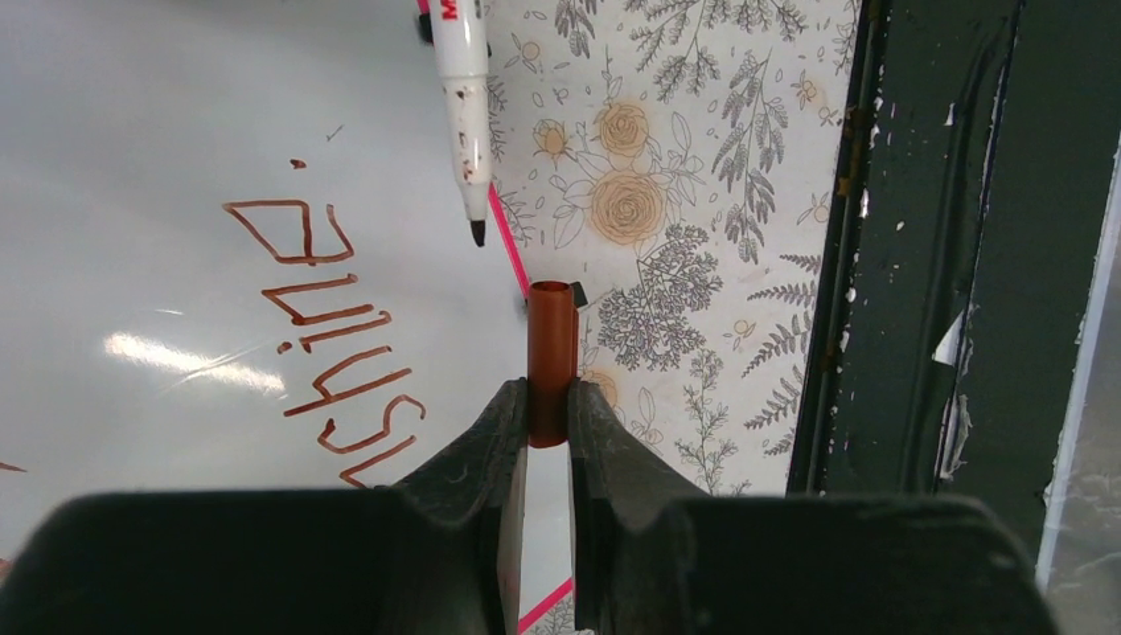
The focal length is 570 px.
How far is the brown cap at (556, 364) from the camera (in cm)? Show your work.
True span: about 1.1 cm
Endpoints: (528, 364), (575, 364)
Apparent span = 575 - 528 = 47 px
Depth = focal length * true span / apparent span = 570 * 1.1 / 47 = 13.3 cm
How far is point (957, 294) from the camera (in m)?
0.30
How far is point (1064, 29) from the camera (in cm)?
27.8
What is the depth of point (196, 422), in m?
0.19
